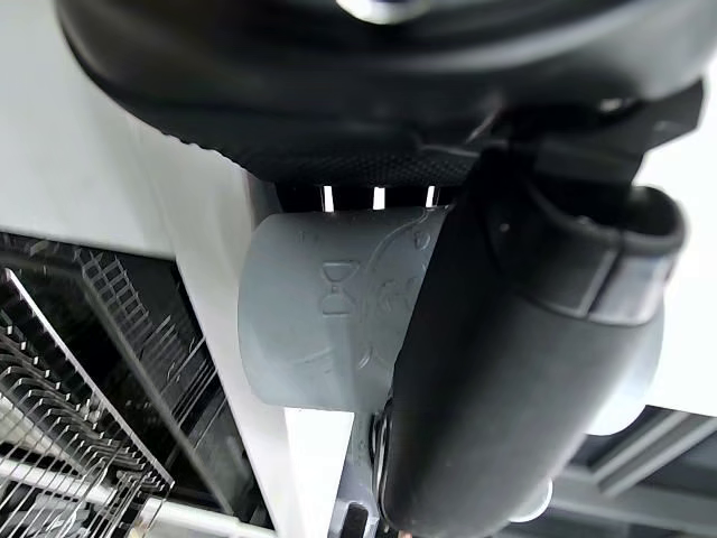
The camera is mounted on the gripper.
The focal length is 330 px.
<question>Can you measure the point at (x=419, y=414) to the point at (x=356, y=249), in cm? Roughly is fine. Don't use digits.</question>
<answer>four centimetres</answer>
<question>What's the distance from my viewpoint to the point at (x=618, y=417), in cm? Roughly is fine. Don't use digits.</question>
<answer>eight centimetres</answer>
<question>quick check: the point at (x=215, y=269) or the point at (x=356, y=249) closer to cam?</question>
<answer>the point at (x=356, y=249)</answer>
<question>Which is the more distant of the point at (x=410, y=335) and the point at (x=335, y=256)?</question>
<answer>the point at (x=335, y=256)</answer>
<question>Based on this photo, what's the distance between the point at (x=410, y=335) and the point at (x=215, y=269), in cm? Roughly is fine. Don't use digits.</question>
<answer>ten centimetres</answer>
